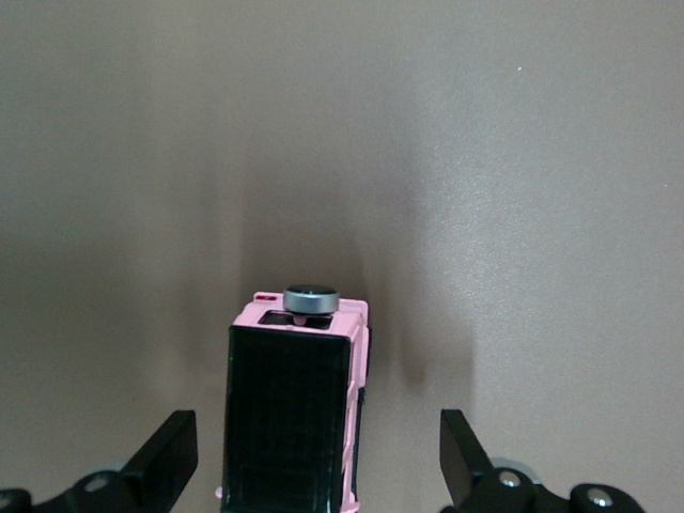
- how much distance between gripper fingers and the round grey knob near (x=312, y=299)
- Roughly 5.0 cm.
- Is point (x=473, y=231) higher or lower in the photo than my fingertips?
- Higher.
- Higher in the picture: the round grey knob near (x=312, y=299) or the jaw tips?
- The round grey knob near (x=312, y=299).
